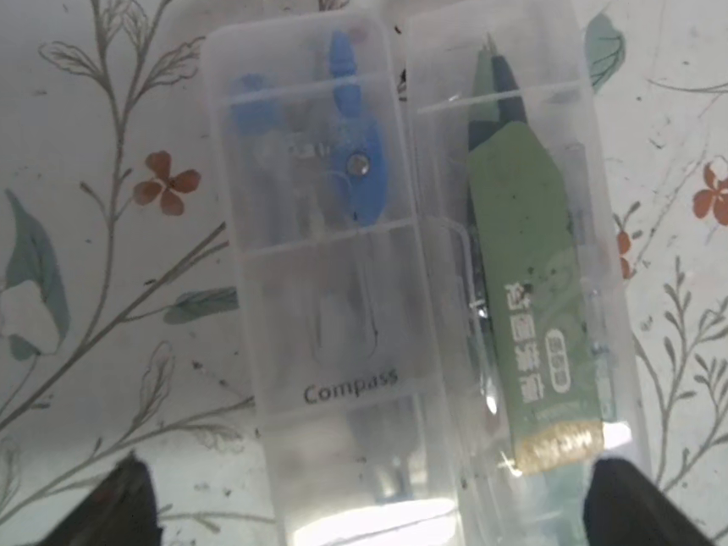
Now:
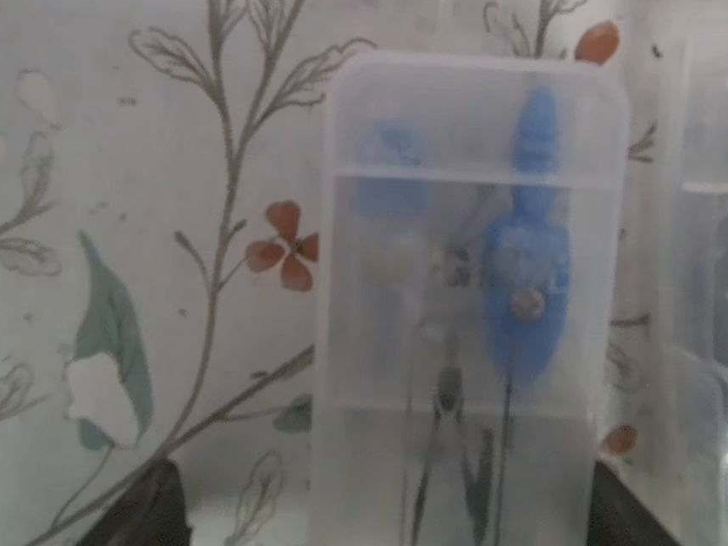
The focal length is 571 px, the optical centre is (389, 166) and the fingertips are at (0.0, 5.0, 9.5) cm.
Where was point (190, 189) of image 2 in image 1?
[89, 150]
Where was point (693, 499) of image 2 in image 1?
[448, 316]
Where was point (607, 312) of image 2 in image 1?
[405, 170]
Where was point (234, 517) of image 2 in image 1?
[139, 399]
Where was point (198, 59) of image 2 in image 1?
[90, 59]
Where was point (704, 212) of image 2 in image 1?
[434, 125]
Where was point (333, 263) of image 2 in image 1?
[226, 163]
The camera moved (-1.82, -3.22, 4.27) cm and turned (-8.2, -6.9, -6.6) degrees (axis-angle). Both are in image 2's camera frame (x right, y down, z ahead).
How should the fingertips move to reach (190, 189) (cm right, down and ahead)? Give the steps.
In image 1: (89, 150)
Lens distortion: small
With the camera's turn undone = (89, 150) rotated by (8.2, 6.9, 6.6) degrees = (176, 41)
Disparity in y = 41 - 189 = -148 px
Pixels from centre = 41 - 166 = -125 px
Depth = (focal length * move down - pixels from centre * move ahead) / disparity = (571 * (-3.22) - (-125) * 4.27) / (-148) = (-1838.62 - (-533.75)) / (-148) = -1304.87 / (-148) = 8.8 cm
Right of the camera = (x - centre x) * depth / focal length = (190 - 389) * 8.8 / 571 = -3.1 cm
Down from the camera = (y - centre y) * depth / focal length = (189 - 166) * 8.8 / 571 = 0.4 cm
Offset = (right, down, depth) - fingertips = (-3.1, 0.4, 8.8) - (0.0, 5.0, 9.5) = (-3.1, -4.6, -0.7) cm
Would the fingertips close on that exact spot? no
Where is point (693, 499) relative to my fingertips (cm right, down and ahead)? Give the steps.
In image 1: (448, 316)
Lens distortion: small
With the camera's turn undone = (448, 316) rotated by (8.2, 6.9, 6.6) degrees = (503, 243)
Disparity in y = 243 - 499 = -256 px
Pixels from centre = 243 - 166 = 77 px
Depth = (focal length * move down - pixels from centre * move ahead) / disparity = (571 * (-3.22) - 77 * 4.27) / (-256) = (-1838.62 - 328.79) / (-256) = -2167.41 / (-256) = 8.5 cm
Right of the camera ~ 4.6 cm
Down from the camera ~ 4.6 cm
Offset = (right, down, depth) - fingertips = (4.6, 4.6, 8.5) - (0.0, 5.0, 9.5) = (4.6, -0.4, -1.0) cm
Would the fingertips close on that exact spot? maybe
